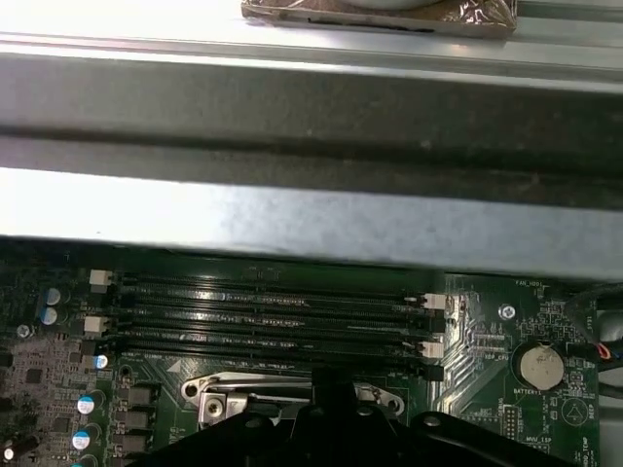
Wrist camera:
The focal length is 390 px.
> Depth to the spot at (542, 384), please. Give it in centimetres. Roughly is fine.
17 cm
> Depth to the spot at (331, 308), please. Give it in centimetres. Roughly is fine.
18 cm
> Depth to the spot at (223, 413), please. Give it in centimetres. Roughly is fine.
17 cm
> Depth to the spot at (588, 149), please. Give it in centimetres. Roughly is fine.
4 cm
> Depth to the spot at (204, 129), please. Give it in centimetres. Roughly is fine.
4 cm
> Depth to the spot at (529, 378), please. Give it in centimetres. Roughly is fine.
17 cm
